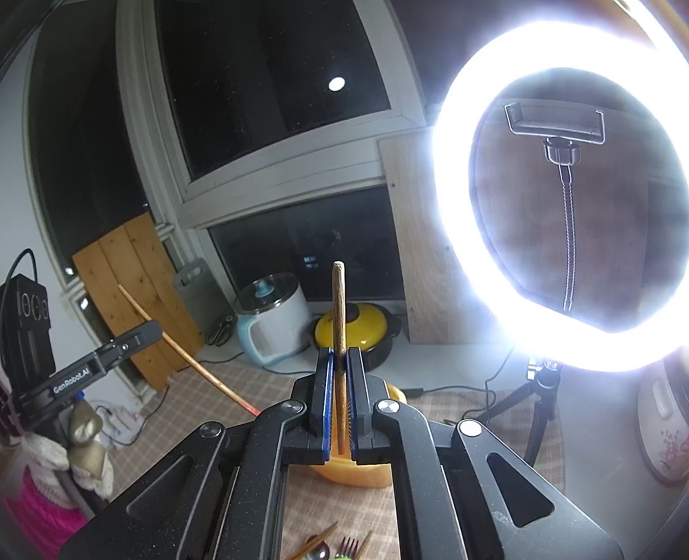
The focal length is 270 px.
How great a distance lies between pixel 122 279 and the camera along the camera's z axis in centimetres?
52.6

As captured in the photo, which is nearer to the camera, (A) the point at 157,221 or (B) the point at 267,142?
(B) the point at 267,142

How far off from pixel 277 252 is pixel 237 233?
0.489ft

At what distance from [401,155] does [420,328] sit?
337 mm

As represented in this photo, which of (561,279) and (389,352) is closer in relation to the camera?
(561,279)

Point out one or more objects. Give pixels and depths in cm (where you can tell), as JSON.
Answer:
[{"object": "kettle", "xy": [274, 323], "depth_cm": 56.2}, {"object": "ring light", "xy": [559, 194]}]

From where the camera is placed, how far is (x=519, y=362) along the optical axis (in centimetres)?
40.9

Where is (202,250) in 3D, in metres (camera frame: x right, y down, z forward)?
(-0.441, -0.116, 0.767)

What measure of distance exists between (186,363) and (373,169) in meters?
0.73

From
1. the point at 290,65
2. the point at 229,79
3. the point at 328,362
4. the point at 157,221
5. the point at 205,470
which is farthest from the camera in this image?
the point at 157,221

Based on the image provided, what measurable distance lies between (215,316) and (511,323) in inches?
32.93

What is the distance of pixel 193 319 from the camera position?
2.408 feet

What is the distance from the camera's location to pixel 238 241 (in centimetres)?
76.0

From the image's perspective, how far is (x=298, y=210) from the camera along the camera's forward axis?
63.0cm

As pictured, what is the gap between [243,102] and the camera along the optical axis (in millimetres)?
479

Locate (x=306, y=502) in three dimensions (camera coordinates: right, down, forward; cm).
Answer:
(-5.0, 32.4, 29.8)

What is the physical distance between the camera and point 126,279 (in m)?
0.54

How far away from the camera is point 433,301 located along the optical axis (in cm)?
49.2
